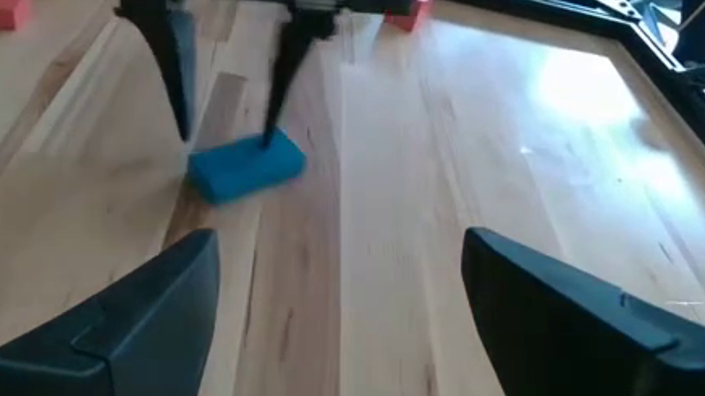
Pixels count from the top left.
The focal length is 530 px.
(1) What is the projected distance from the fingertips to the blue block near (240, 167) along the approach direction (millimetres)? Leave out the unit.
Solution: 171
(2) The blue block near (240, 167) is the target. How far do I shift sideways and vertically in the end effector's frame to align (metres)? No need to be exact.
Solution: left by 0.04 and down by 0.05
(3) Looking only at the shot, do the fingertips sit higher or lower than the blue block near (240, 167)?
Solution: lower
